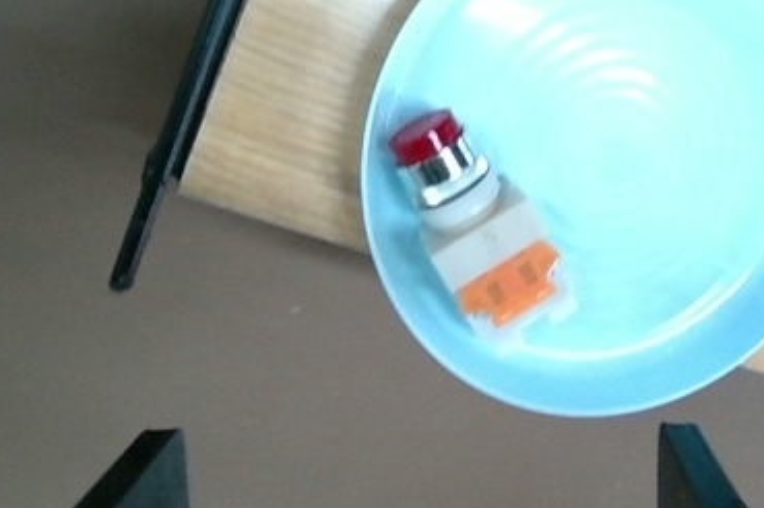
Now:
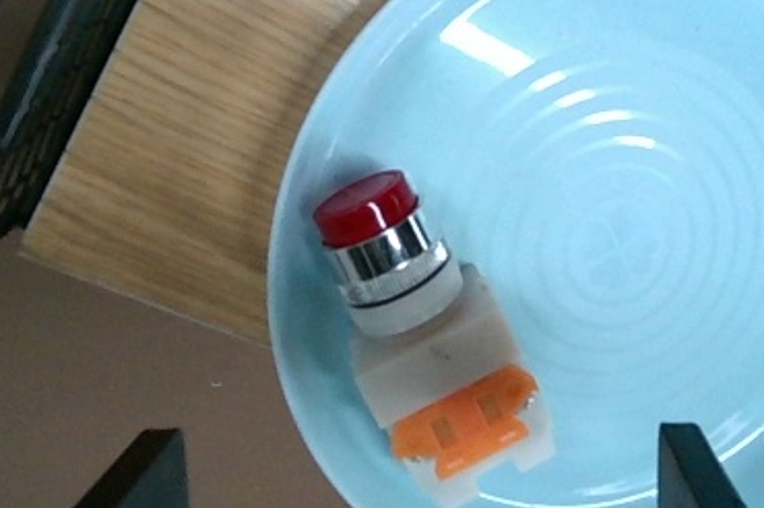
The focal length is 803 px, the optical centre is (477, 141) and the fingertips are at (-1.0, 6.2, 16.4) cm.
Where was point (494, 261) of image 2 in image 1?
[521, 171]
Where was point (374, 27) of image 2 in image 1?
[421, 6]
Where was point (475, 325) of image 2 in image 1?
[512, 214]
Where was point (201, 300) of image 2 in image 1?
[309, 217]
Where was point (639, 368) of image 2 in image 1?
[637, 246]
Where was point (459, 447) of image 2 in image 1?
[507, 303]
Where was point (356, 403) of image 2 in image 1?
[429, 281]
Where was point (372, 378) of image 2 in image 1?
[441, 258]
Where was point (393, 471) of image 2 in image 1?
[459, 332]
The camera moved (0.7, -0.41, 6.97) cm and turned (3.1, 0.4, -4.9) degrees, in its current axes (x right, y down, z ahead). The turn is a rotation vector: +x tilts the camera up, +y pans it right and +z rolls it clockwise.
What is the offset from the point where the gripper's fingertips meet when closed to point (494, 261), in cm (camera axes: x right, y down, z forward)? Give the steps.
Same point in image 1: (521, 171)
Lens distortion: small
Without the rotation = (521, 171) rotated by (-3.1, -0.4, 4.9) degrees = (511, 218)
Shift in y = 218 - 261 = -43 px
Pixels from centre = 218 - 141 = 77 px
Depth = (focal length * move down - pixels from centre * move ahead) / shift = (803 * (-0.41) - 77 * 6.97) / (-43) = (-329.23 - 536.69) / (-43) = -865.92 / (-43) = 20.1 cm
Right of the camera = (x - centre x) * depth / focal length = (494 - 477) * 20.1 / 803 = 0.4 cm
Down from the camera = (y - centre y) * depth / focal length = (261 - 141) * 20.1 / 803 = 3.0 cm
From the fingertips = (right, down, depth) - fingertips = (0.4, 3.0, 20.1) - (-1.0, 6.2, 16.4) = (1.4, -3.2, 3.7) cm
Between the fingers? no
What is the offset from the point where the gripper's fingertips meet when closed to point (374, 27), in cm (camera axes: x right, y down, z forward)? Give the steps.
Same point in image 1: (421, 6)
Lens distortion: small
Without the rotation = (421, 6) rotated by (-3.1, -0.4, 4.9) degrees = (426, 46)
Shift in x = 426 - 374 = 52 px
Pixels from centre = 426 - 477 = -51 px
Depth = (focal length * move right - pixels from centre * move ahead) / shift = (803 * 0.7 - (-51) * 6.97) / 52 = (562.1 - (-355.47)) / 52 = 917.57 / 52 = 17.6 cm
Right of the camera = (x - centre x) * depth / focal length = (374 - 477) * 17.6 / 803 = -2.3 cm
Down from the camera = (y - centre y) * depth / focal length = (27 - 141) * 17.6 / 803 = -2.5 cm
From the fingertips = (right, down, depth) - fingertips = (-2.3, -2.5, 17.6) - (-1.0, 6.2, 16.4) = (-1.3, -8.7, 1.2) cm
Between the fingers? no
